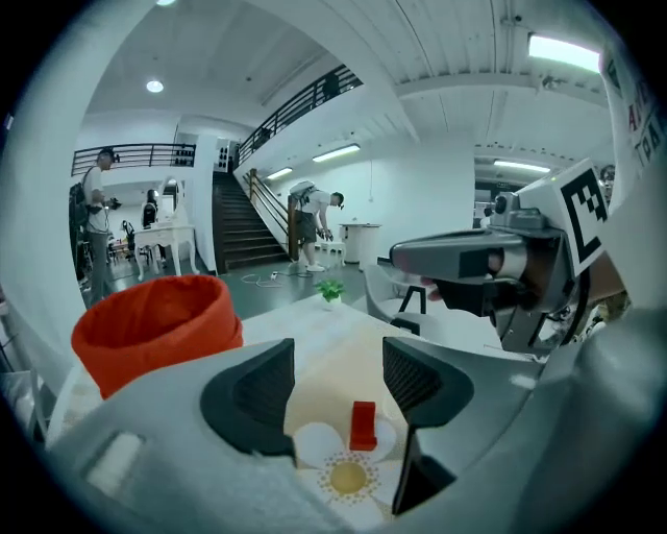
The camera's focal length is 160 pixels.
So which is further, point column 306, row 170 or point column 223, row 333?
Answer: point column 306, row 170
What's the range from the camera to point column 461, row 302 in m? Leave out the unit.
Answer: 0.14
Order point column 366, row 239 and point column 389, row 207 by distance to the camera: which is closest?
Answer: point column 366, row 239
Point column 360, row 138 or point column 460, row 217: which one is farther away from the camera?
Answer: point column 360, row 138
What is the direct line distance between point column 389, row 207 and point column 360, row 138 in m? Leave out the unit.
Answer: 1.61
